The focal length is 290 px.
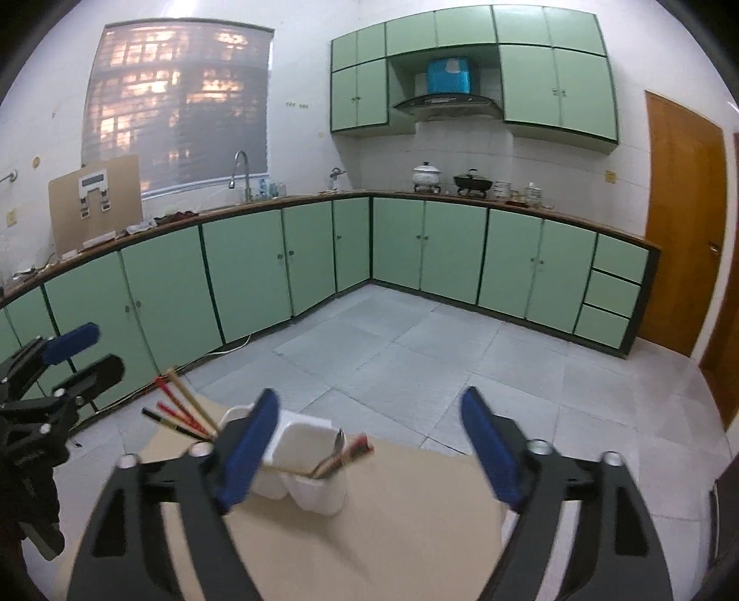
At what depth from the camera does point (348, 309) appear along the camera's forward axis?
79.17 inches

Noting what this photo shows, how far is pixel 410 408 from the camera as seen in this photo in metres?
1.151

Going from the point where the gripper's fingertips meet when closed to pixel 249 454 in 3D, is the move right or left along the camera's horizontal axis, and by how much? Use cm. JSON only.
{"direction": "left", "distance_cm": 4.4}

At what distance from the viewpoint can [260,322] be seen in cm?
160.9

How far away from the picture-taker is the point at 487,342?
5.234 feet

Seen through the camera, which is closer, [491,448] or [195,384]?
[491,448]

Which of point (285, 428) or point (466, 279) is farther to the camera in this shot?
point (466, 279)

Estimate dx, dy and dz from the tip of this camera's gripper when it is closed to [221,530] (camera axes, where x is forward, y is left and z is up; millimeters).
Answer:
(-81, 39, -18)

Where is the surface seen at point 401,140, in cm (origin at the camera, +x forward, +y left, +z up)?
(231.1, -30.3, 165.1)

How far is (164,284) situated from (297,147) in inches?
62.98

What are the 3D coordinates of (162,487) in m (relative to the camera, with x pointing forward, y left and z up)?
(0.060, 0.067, -0.056)

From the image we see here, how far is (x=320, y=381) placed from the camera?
4.312ft

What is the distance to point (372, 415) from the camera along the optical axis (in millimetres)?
1124

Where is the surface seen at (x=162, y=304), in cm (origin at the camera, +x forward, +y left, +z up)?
(110.2, 99.7, 5.0)

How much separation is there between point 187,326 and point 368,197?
161.7 cm

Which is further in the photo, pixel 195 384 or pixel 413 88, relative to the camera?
pixel 413 88

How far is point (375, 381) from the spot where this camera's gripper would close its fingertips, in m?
1.224

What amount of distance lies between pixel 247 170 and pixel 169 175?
55.0 centimetres

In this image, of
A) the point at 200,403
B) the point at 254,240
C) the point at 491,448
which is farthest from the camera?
the point at 254,240

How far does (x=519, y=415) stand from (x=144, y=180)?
7.886 ft

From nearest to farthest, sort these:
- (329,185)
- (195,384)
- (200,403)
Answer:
(200,403)
(195,384)
(329,185)

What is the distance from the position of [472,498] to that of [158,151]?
6.943ft

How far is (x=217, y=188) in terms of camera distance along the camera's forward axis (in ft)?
5.307

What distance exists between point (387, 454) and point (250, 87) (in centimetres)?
237.5

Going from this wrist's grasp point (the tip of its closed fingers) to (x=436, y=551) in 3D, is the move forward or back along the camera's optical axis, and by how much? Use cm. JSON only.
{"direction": "forward", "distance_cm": 11.6}

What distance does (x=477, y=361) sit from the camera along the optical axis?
1.429 metres

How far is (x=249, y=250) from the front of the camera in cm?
141.4
